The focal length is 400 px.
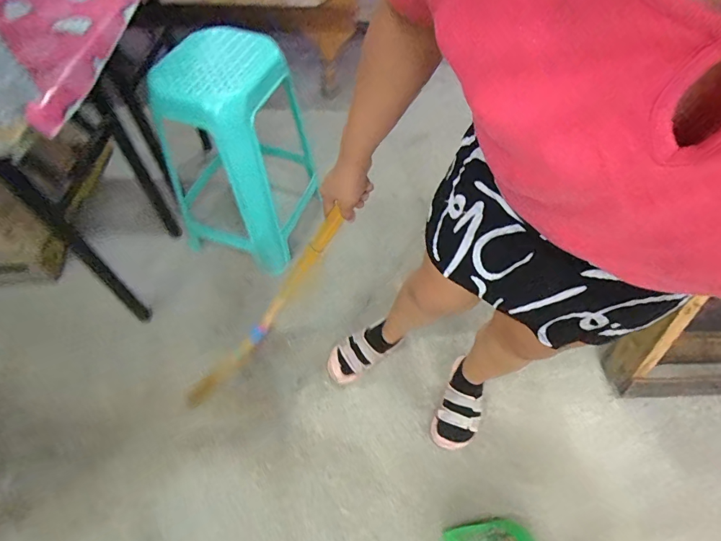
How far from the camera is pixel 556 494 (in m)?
1.037

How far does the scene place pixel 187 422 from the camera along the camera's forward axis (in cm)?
105.8

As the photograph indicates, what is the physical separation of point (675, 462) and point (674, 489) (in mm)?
68

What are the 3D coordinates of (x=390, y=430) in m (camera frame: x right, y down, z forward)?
(0.081, 0.434, 1.088)

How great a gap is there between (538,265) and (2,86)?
820mm

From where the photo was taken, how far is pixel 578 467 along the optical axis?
1.067 m

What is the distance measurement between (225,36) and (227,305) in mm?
767

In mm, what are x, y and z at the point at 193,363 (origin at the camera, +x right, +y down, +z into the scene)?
(-506, 281, 1212)

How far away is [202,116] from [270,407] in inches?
29.61

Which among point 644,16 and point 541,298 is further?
point 541,298

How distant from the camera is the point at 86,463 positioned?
3.363 ft

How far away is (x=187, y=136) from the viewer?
54.27 inches

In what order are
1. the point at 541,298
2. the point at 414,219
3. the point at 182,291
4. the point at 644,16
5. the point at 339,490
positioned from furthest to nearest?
the point at 414,219 → the point at 182,291 → the point at 339,490 → the point at 541,298 → the point at 644,16

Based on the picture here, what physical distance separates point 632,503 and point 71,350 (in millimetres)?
1544

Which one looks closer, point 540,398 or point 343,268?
point 540,398

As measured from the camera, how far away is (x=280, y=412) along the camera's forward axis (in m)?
1.079

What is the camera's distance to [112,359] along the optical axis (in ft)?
3.747

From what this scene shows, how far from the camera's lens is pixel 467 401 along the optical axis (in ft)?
3.447

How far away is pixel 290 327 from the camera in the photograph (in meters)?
1.213

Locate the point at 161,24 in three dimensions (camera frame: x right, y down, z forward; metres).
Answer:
(-0.633, -0.781, 1.270)

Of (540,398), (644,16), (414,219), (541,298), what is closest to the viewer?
(644,16)

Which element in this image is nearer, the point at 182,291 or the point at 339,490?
the point at 339,490

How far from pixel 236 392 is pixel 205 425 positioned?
4.25 inches
